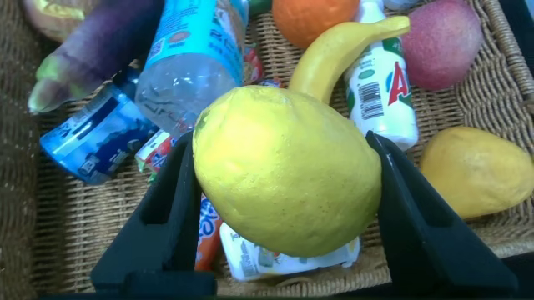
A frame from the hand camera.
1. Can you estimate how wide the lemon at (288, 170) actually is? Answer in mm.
57
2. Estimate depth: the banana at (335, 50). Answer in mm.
210
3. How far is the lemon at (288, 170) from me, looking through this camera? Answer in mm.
84
